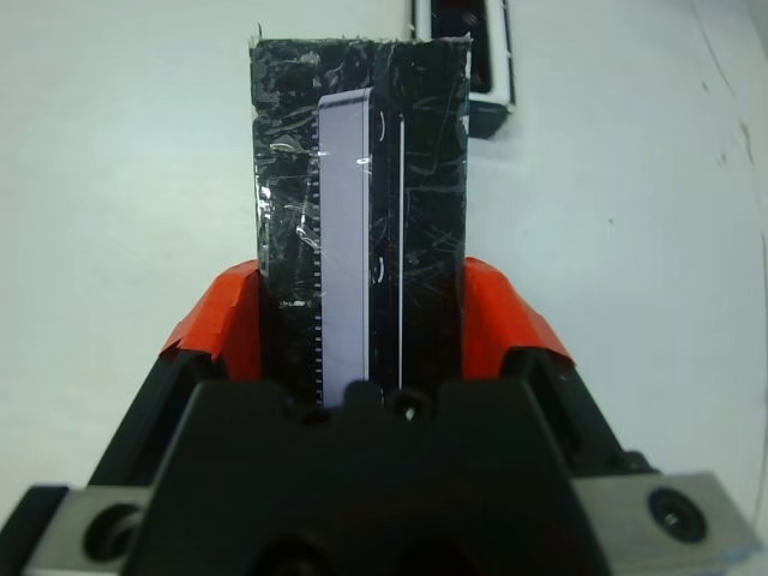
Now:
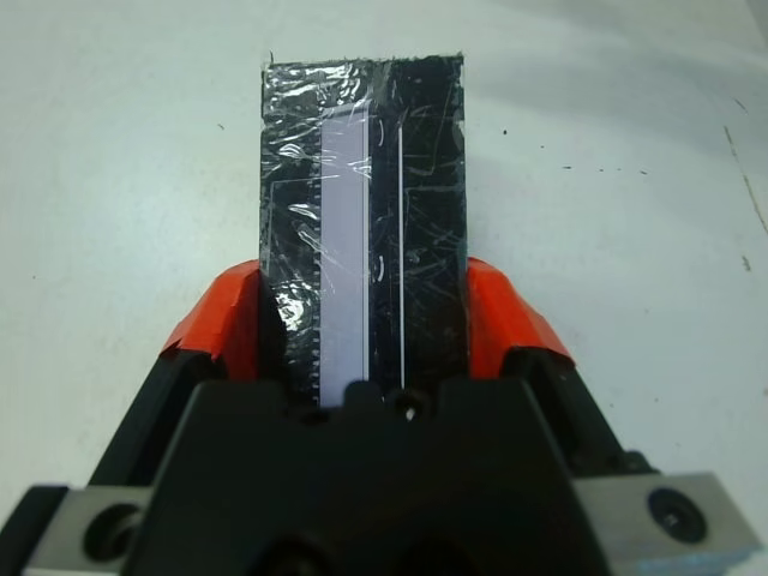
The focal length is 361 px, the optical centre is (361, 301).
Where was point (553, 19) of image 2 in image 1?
out of view
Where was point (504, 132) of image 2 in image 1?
out of view
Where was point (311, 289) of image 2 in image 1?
moved
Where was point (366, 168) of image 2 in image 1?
moved
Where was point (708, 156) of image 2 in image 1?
[688, 19]
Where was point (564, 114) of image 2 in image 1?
out of view
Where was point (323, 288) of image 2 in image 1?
moved
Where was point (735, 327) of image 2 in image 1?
[707, 125]
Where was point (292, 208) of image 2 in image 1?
moved
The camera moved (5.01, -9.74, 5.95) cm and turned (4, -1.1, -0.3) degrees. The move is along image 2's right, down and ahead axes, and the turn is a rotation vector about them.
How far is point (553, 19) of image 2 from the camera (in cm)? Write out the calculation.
Same point in image 1: out of view, so can't triangulate
Estimated depth ~ 19.4 cm
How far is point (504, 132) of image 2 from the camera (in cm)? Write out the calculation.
Same point in image 1: out of view, so can't triangulate
Estimated depth ~ 16.7 cm
